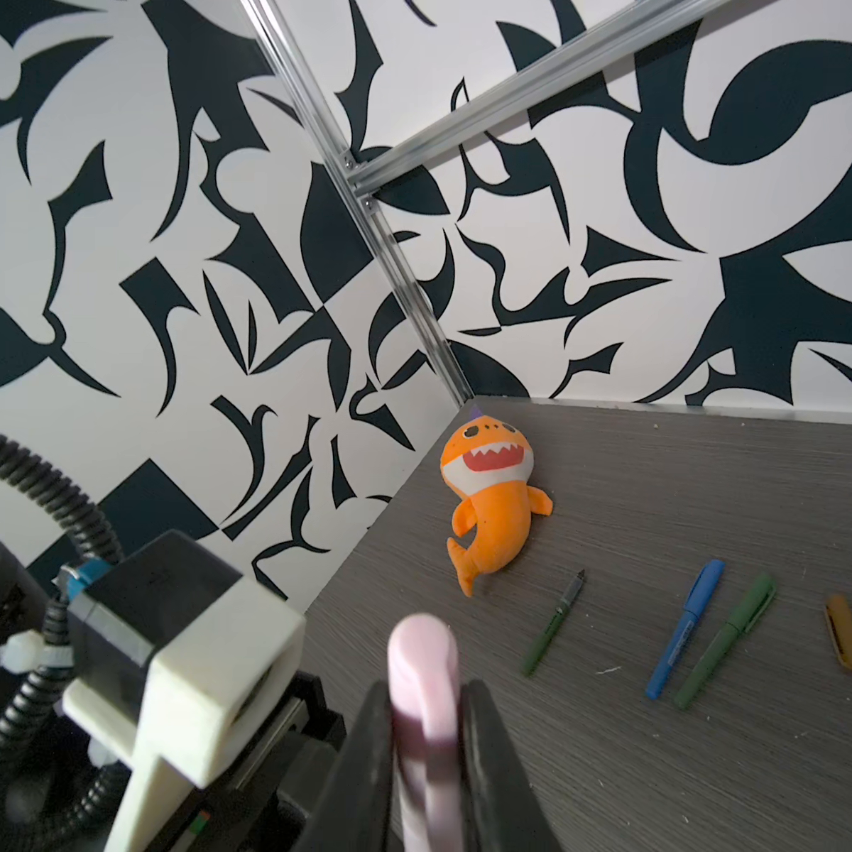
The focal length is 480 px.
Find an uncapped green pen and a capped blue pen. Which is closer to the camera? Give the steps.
Uncapped green pen: at (554, 623), depth ~ 49.2 cm
Capped blue pen: at (685, 627), depth ~ 42.6 cm
Depths: 42.6 < 49.2
Closer to the camera: capped blue pen
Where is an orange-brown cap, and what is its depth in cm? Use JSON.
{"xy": [845, 632], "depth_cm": 36.6}
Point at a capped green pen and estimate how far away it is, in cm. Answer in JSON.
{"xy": [726, 637], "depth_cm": 40.4}
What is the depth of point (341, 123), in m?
0.711
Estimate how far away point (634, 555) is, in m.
0.510
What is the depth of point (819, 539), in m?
0.431
